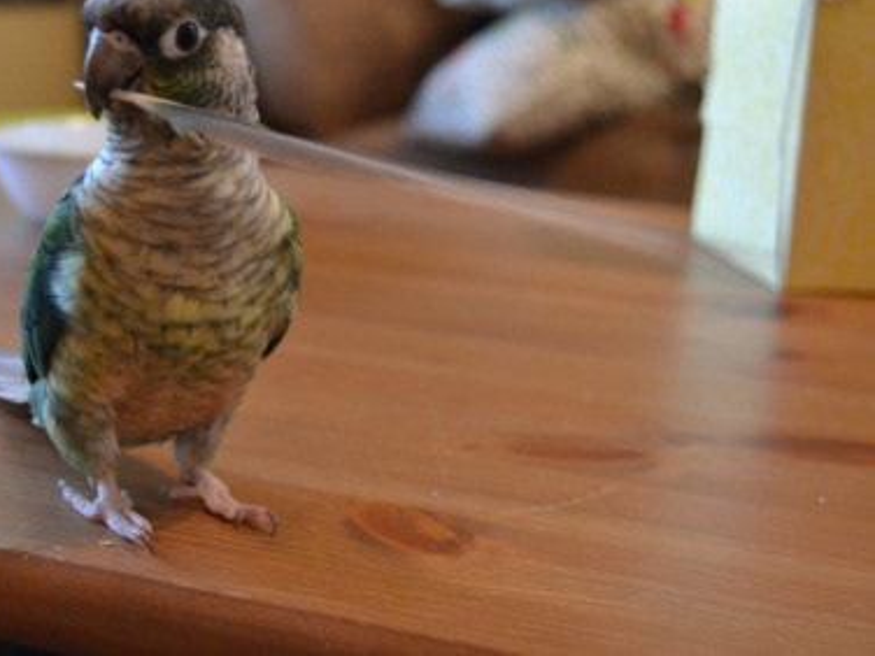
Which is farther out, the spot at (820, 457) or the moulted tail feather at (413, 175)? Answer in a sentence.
The spot at (820, 457) is further away.
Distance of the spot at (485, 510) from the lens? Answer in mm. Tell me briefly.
576 mm, roughly.
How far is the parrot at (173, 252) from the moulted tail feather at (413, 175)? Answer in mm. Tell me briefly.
Roughly 73 mm in a straight line.
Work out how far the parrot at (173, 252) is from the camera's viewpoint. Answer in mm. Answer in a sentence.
It's 507 mm away.
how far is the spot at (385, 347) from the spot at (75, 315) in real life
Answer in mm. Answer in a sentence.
It's about 226 mm.
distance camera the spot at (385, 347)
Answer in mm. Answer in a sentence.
It's about 728 mm away.
